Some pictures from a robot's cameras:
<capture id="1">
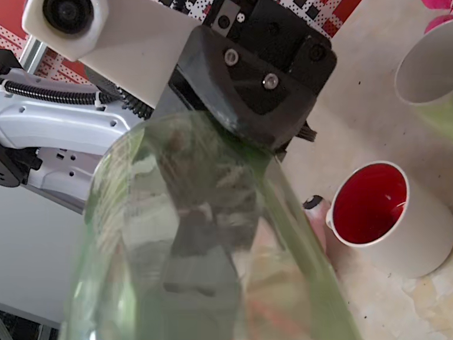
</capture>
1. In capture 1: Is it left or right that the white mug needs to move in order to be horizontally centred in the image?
left
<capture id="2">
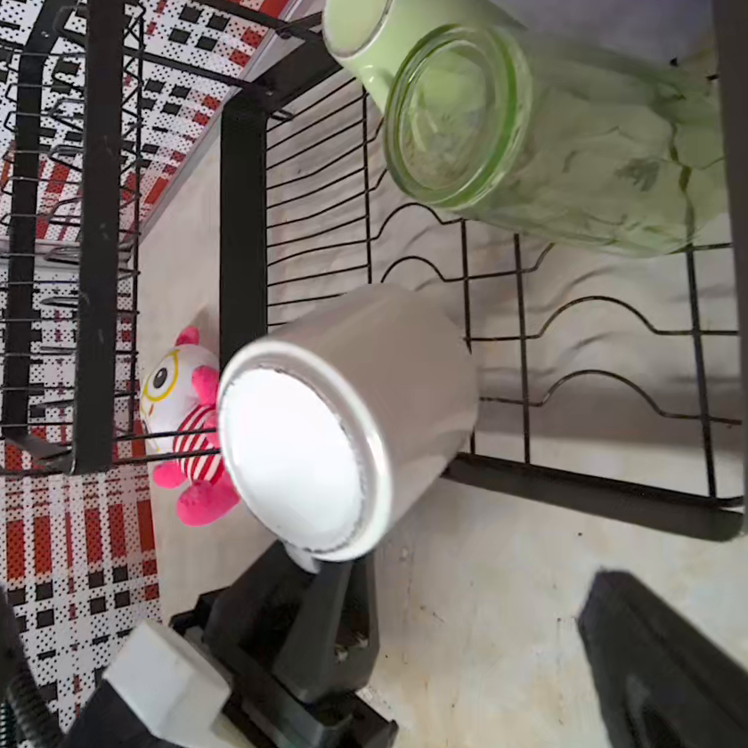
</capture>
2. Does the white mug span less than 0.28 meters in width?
yes
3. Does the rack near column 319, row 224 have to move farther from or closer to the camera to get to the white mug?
closer
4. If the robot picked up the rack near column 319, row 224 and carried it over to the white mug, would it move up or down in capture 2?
down
